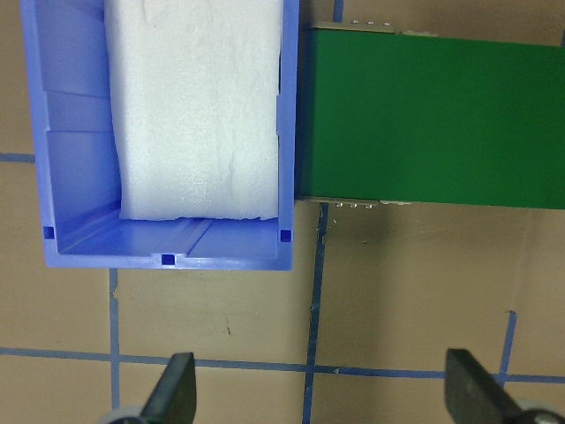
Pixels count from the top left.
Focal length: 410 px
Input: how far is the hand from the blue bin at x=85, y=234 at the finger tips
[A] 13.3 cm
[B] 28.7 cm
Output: B
